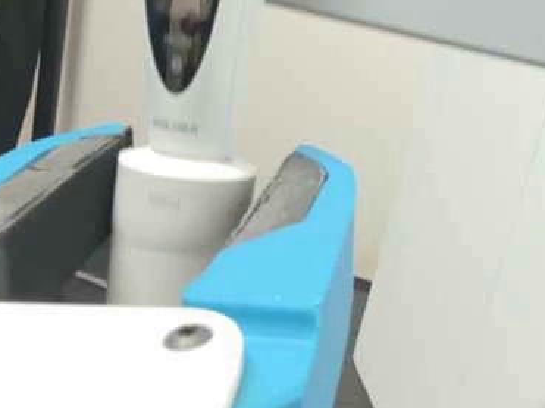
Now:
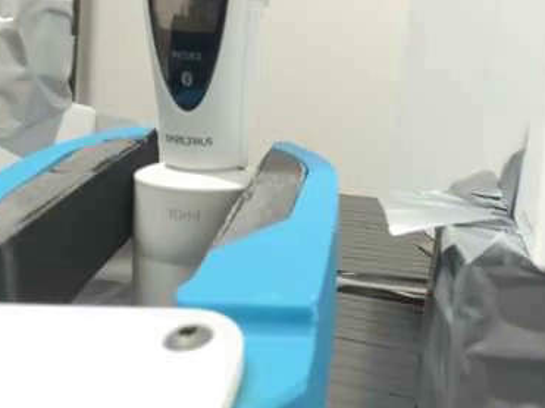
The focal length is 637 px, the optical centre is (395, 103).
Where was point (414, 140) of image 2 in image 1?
[397, 311]
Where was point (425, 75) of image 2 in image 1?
[418, 236]
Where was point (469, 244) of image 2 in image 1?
out of view
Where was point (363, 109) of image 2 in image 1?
[372, 134]
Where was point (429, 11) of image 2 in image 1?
[434, 154]
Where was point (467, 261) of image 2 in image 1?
out of view
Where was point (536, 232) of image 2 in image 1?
out of view
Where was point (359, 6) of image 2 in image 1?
hidden
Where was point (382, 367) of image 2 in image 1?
out of view
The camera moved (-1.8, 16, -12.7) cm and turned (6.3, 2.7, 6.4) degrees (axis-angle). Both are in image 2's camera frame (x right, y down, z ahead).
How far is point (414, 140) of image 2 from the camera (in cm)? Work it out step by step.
In image 1: (397, 311)
Lens distortion: small
Corrected for the turn = (397, 311) rotated by (-6.3, -2.7, -6.4) degrees = (395, 392)
Disparity in y = 392 - 140 = 252 px
Pixels from centre = 392 - 103 = 289 px
Depth = (focal length · move down - pixels from centre · move ahead) / disparity = (637 · 16 - 289 · (-12.7)) / 252 = (10192 - (-3670.3)) / 252 = 13862.3 / 252 = 55.0 cm
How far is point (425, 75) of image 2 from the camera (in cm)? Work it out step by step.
In image 1: (418, 236)
Lens distortion: small
Corrected for the turn = (418, 236) rotated by (-6.3, -2.7, -6.4) degrees = (407, 309)
Disparity in y = 309 - 75 = 234 px
Pixels from centre = 309 - 103 = 206 px
Depth = (focal length · move down - pixels from centre · move ahead) / disparity = (637 · 16 - 206 · (-12.7)) / 234 = (10192 - (-2616.2)) / 234 = 12808.2 / 234 = 54.7 cm
